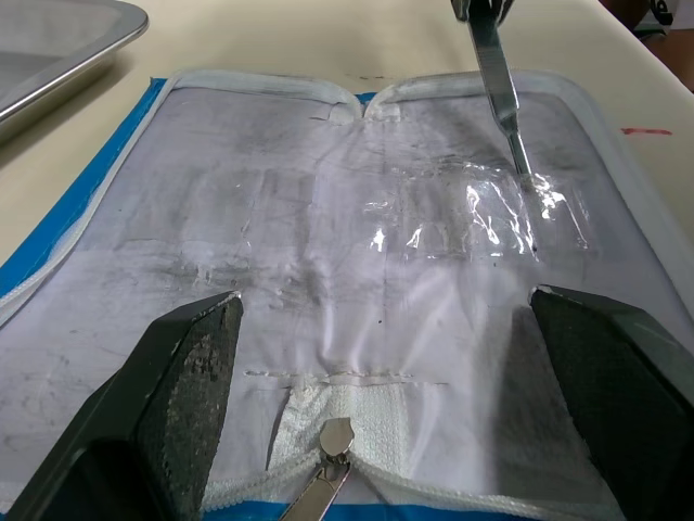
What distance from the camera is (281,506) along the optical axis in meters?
0.079

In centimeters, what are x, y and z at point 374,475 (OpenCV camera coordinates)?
(0.5, 4.1, 8.1)

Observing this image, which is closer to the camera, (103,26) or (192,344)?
(192,344)

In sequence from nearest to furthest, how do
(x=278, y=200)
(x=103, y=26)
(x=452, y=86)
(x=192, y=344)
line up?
(x=192, y=344), (x=278, y=200), (x=452, y=86), (x=103, y=26)

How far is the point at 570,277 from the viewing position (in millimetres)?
112

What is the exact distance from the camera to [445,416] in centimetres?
9.0

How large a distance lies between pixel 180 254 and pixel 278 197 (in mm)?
36

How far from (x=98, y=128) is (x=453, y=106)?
14.8 cm

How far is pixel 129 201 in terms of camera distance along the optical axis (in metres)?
0.137

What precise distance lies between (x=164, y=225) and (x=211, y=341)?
6.5 centimetres

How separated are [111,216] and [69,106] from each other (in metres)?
0.105

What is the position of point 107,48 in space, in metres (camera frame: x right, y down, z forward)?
(-0.113, -0.099, 0.200)

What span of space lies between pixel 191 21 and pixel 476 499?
0.313 metres

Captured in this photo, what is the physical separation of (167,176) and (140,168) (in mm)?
11

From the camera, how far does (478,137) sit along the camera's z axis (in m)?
0.153

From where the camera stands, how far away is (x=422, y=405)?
92mm

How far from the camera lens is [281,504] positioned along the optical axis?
8.0 cm

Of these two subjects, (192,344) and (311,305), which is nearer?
(192,344)

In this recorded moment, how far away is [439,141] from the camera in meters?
0.154

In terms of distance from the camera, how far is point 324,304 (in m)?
0.110

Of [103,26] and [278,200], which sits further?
[103,26]

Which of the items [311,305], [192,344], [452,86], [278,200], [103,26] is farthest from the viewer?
[103,26]

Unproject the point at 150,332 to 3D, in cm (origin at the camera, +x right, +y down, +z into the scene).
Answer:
(-3.4, 1.3, 7.2)
